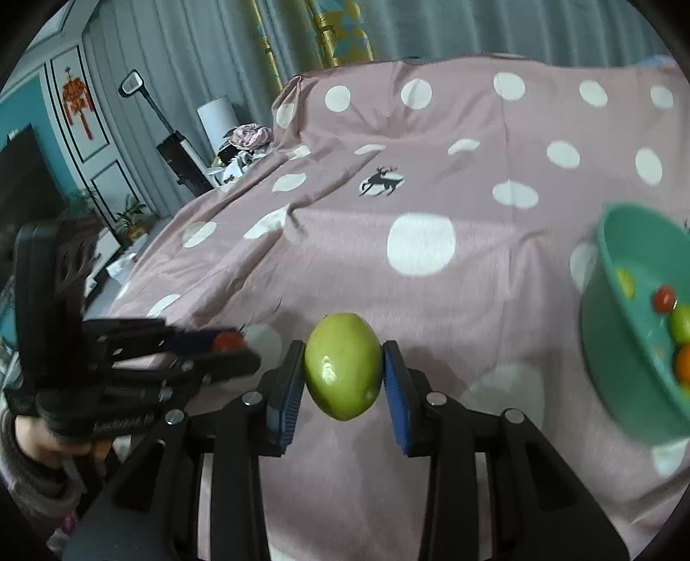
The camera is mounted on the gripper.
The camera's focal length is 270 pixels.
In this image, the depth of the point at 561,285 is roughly 17 cm.
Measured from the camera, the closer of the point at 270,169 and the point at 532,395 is the point at 532,395.
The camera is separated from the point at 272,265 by 28 cm.
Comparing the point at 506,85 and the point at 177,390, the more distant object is the point at 506,85.
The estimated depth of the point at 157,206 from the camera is 183 cm.
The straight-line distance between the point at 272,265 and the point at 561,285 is 29 cm.
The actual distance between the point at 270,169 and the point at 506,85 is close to 54 cm.
